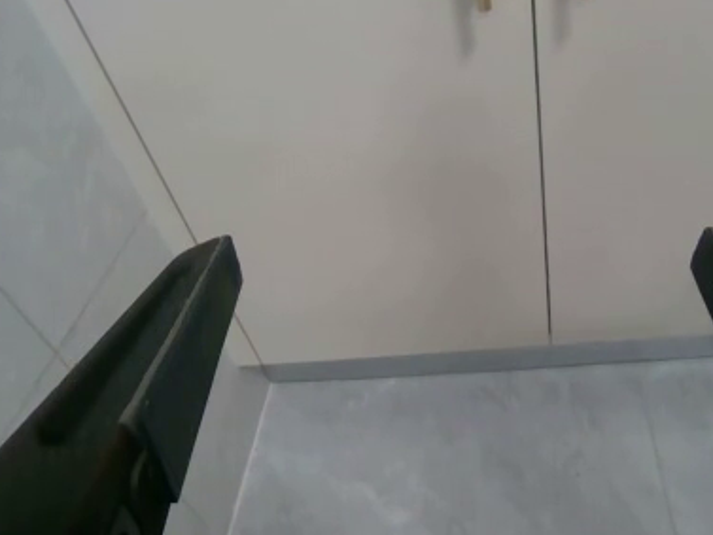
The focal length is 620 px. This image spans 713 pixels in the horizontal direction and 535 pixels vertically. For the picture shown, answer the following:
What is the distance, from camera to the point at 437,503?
0.777 meters

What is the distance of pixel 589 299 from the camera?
2.370 ft

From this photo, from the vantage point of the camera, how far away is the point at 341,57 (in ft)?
1.841

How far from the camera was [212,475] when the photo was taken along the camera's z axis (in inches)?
31.25

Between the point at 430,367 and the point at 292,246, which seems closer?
the point at 292,246

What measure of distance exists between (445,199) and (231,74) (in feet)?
0.804

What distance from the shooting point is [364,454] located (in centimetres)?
85.5

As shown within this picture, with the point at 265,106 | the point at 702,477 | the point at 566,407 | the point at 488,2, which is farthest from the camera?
the point at 566,407

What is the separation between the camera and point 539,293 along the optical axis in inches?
28.53

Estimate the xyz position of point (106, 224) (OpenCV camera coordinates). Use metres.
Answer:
(-0.250, -0.043, 0.641)

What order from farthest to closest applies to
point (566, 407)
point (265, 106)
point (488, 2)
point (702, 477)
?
point (566, 407)
point (702, 477)
point (265, 106)
point (488, 2)

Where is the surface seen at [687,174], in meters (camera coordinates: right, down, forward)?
(0.338, -0.095, 0.590)

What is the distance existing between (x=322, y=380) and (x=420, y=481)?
23.7 centimetres

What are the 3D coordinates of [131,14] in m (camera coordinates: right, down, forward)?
(-0.197, -0.223, 0.560)

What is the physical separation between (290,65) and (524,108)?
22.3cm

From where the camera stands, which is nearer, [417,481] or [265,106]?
[265,106]

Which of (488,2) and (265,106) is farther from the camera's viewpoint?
(265,106)

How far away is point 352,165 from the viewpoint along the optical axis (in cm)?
63.7

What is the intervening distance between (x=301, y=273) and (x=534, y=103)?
0.338 m

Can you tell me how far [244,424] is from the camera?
885mm

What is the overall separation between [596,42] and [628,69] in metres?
0.041

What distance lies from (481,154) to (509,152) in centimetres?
2.9

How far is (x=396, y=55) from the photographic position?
0.553 meters
